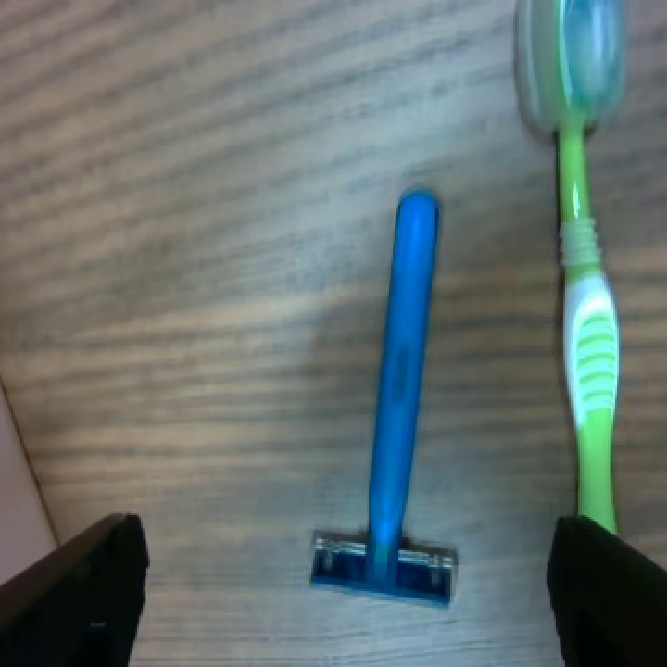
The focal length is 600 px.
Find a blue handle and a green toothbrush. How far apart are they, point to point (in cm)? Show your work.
Blue handle: pixel (406, 321), depth ≈ 15.4 cm
Green toothbrush: pixel (571, 36), depth ≈ 12.5 cm
Offset in the image plane ≈ 6.7 cm
Depth offset = 15.4 − 12.5 = 2.9 cm
Straight-line distance = √(offset in the image plane² + depth offset²) = √(6.7² + 2.9²) = 7.3 cm
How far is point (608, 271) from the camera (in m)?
0.15
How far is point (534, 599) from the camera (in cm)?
17.5
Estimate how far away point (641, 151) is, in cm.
14.5
